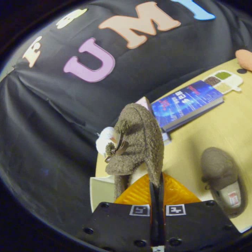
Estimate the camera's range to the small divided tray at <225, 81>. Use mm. 330 mm or so.
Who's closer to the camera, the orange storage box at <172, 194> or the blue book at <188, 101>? The orange storage box is closer to the camera.
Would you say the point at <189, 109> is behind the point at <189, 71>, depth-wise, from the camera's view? no
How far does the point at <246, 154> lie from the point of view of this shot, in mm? About 169 mm.
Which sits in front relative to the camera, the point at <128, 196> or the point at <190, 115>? Pretty sure it's the point at <128, 196>.
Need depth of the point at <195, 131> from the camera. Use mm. Its depth is about 348 mm.
